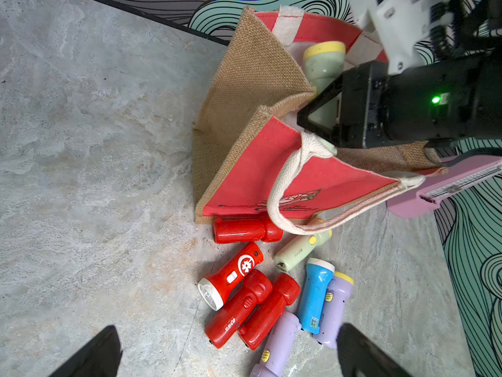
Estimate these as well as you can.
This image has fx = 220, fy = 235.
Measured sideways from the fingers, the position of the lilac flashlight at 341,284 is 21 centimeters to the right.
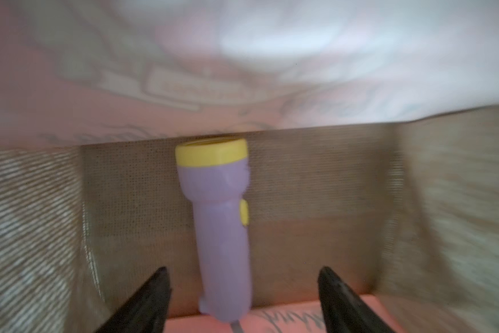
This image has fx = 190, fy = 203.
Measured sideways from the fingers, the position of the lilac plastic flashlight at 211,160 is 2 centimeters to the left.
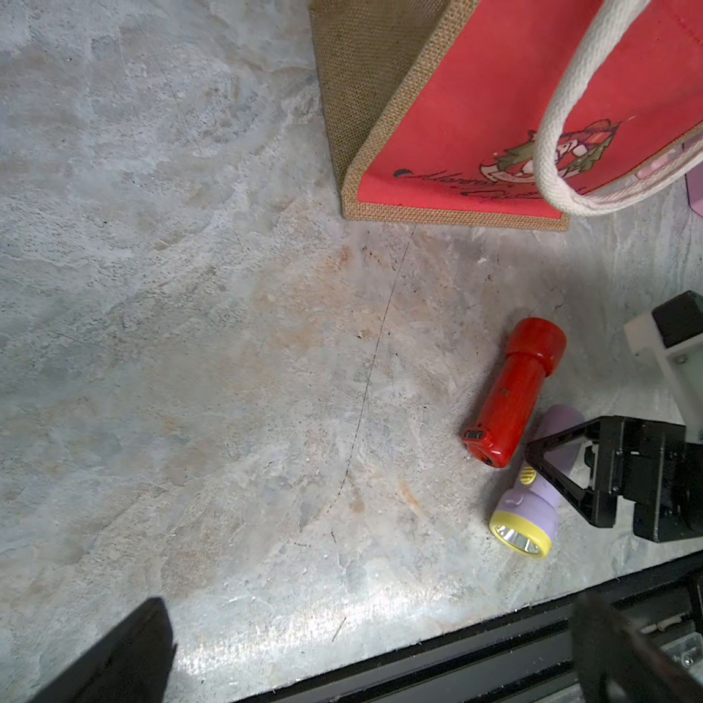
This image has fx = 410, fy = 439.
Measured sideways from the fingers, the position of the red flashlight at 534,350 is 13 centimeters to the right.
